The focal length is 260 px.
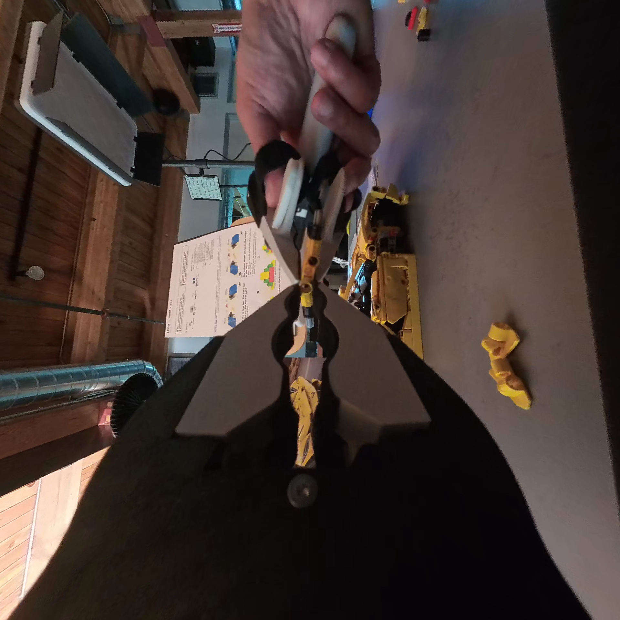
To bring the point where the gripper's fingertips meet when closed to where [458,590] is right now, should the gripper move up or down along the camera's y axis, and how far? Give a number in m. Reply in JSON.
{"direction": "down", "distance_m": 0.056}

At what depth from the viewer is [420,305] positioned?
0.23 meters

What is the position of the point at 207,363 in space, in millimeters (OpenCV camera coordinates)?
(-33, 17, 83)

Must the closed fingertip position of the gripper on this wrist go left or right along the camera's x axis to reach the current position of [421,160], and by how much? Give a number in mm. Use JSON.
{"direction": "right", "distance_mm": 99}

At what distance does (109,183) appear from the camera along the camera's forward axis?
119.35 inches

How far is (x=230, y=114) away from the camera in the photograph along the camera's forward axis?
4594 mm

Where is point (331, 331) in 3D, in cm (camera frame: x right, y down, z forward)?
(0.8, 0.8, 10.1)

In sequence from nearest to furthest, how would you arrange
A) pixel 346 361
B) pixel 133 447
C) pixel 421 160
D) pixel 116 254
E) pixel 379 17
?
pixel 133 447
pixel 346 361
pixel 421 160
pixel 379 17
pixel 116 254

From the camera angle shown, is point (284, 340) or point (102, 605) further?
point (284, 340)

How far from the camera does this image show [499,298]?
0.13 metres

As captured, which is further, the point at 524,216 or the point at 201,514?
the point at 524,216

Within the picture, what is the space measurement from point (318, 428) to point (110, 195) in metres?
3.91

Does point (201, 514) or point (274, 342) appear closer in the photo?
point (201, 514)

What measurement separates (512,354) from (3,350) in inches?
137.41

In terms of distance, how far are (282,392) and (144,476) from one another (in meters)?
0.04

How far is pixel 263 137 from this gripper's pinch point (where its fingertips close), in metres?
0.12

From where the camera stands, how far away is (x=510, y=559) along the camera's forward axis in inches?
1.65

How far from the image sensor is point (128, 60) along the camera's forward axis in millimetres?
3323

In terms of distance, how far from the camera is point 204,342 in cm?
408.5

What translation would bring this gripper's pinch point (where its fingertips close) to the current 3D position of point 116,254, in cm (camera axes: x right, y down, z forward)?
(-223.5, -62.8, 284.6)

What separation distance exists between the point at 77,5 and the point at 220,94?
2.09m

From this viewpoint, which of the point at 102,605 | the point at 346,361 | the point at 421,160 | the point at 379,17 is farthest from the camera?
the point at 379,17

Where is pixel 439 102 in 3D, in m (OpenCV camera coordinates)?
(0.098, -0.157, 0.197)

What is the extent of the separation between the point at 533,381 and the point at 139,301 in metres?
4.70

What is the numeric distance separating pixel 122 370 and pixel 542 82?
320.4 cm

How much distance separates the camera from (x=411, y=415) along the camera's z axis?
6.8cm

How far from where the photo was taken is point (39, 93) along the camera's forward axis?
1.679 feet
